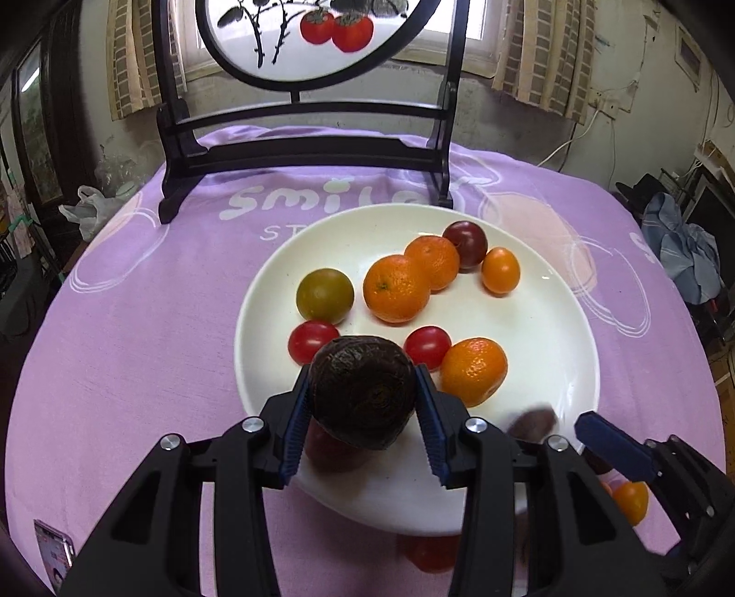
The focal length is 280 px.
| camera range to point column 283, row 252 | 20.6 cm |
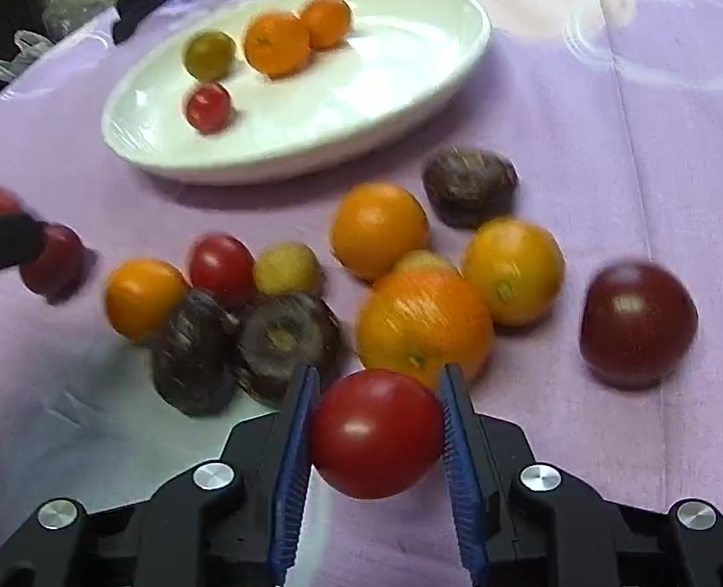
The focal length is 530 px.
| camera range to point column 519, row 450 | 9.2 cm |
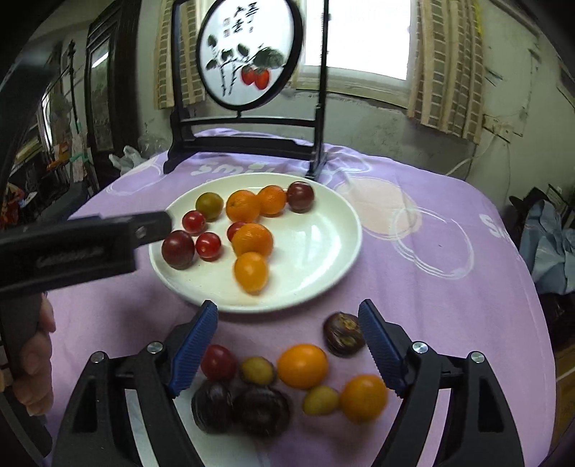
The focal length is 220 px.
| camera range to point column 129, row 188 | 38.2 cm |
